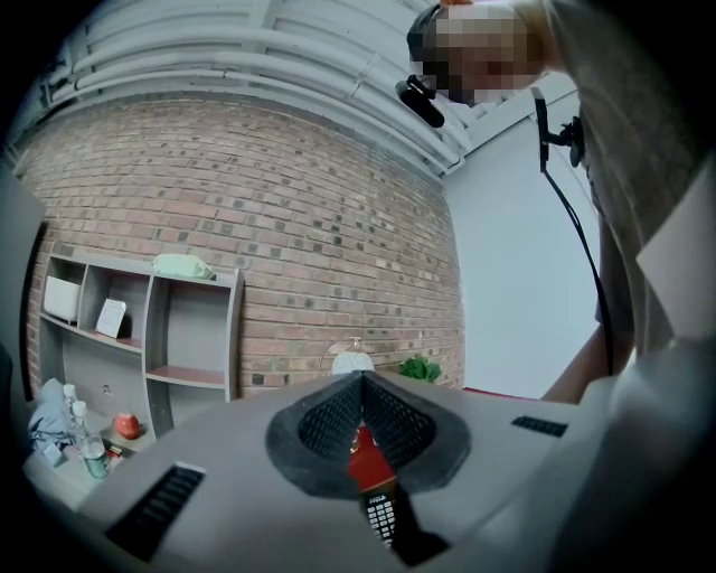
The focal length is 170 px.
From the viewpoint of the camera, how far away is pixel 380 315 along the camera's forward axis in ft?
2.622

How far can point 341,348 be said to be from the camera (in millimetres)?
674

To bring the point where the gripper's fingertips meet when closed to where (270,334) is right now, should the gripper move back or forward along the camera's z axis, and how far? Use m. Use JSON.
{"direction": "forward", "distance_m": 0.445}

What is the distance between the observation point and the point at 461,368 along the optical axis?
1.072 metres

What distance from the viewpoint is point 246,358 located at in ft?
1.633

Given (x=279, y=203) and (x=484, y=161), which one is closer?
(x=279, y=203)

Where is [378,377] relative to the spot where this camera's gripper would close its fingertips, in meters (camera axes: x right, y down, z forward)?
(0.005, 0.003, -0.012)

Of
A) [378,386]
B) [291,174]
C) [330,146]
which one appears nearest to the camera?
[378,386]

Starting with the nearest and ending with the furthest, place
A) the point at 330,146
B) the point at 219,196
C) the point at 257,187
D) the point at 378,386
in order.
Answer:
the point at 378,386 < the point at 219,196 < the point at 257,187 < the point at 330,146

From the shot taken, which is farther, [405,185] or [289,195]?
[405,185]

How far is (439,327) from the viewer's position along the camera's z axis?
1.005m

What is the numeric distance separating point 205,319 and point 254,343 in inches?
7.36

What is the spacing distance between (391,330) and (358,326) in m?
0.186

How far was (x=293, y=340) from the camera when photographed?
0.590 meters

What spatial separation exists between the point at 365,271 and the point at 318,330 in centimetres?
35.0

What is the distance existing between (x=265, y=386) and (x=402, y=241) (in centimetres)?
98.0

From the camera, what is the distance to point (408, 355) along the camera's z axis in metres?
0.842

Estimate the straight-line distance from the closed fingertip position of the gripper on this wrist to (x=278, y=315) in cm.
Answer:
55.9

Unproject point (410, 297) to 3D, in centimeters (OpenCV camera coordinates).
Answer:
(29.1, 5.4, 91.8)

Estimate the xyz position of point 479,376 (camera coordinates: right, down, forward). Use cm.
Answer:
(87.7, 64.5, 98.3)

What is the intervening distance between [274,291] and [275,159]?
0.661m

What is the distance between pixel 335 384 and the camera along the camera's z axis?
0.284 ft

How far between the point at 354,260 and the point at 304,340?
41.5 cm

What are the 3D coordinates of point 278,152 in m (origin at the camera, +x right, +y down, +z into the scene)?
(-0.407, -0.689, 0.680)

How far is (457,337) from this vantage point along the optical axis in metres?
1.093

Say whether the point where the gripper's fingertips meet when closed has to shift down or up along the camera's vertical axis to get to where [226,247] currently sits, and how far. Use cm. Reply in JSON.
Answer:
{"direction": "up", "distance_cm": 19.9}

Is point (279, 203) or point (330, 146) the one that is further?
point (330, 146)
